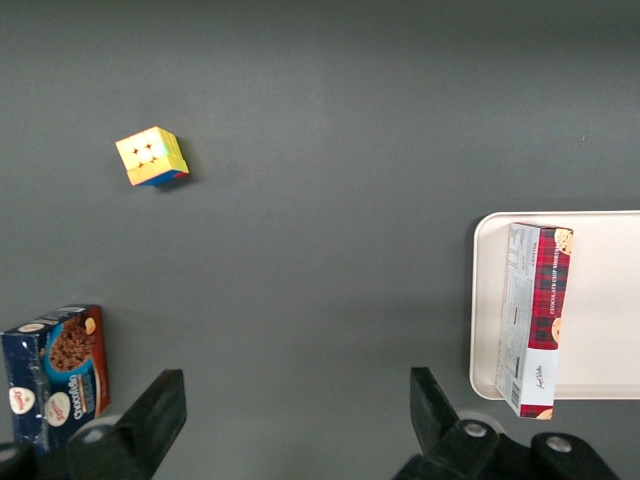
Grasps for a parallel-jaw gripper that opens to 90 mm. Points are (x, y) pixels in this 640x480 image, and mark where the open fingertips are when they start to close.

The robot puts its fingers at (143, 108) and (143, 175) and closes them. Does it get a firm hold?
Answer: No

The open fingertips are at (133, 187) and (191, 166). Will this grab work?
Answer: Yes

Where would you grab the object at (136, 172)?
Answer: [[125, 172], [187, 146]]

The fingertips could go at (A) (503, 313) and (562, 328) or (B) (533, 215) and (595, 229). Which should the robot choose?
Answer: A

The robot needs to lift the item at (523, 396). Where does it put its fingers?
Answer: [[499, 319], [564, 336]]

